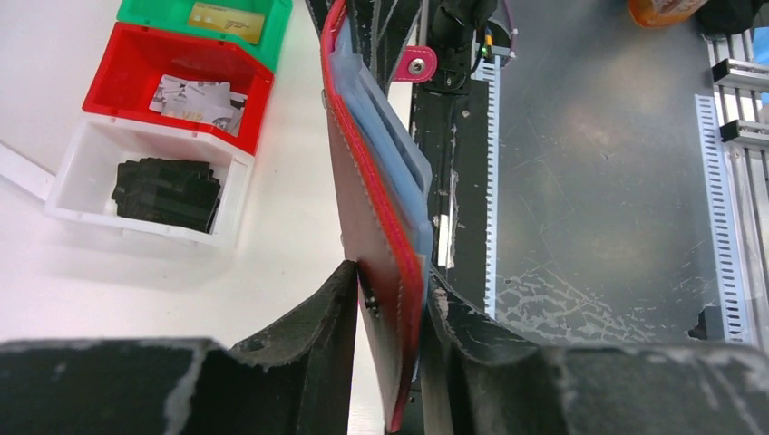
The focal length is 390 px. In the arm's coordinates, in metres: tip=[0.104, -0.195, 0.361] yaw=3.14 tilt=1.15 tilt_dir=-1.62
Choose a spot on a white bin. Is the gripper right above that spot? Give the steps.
White bin: at (86, 154)
Going straight down, the gripper lands at: (385, 267)
Error right in the picture ≈ -0.307 m
Error up in the picture ≈ 0.165 m
Picture right, in the arm's axes = (cos(yaw), sin(yaw)) = (cos(3.14), sin(3.14)) = (-1.000, 0.002)
Picture up, in the arm's axes = (-sin(yaw), cos(yaw)) = (-0.002, -1.000)
Move = error right × picture right + error up × picture up = -0.307 × (-1.000, 0.002) + 0.165 × (-0.002, -1.000) = (0.307, -0.166) m
Goal = tip + move = (0.104, -0.195) + (0.307, -0.166) = (0.411, -0.361) m
Distance to move = √(0.307² + (-0.166)²) = 0.349 m
Lined up (within 0.02 m)? 0.349 ≥ 0.02, so no
